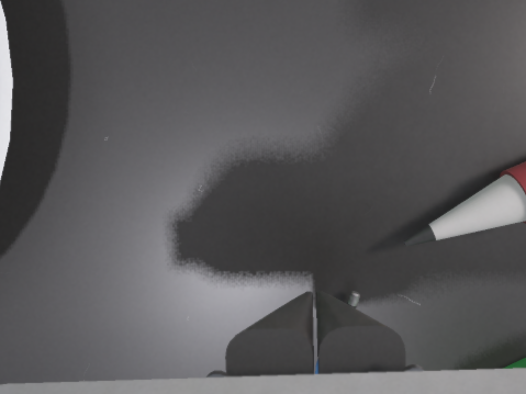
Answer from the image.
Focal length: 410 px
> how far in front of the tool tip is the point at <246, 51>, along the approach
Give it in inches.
0.4 in
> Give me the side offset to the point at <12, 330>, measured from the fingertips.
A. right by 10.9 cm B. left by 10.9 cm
B. left by 10.9 cm
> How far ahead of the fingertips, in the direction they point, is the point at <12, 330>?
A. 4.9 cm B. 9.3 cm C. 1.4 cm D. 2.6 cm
C. 1.4 cm
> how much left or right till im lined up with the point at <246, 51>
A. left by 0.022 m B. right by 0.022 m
A. left by 0.022 m
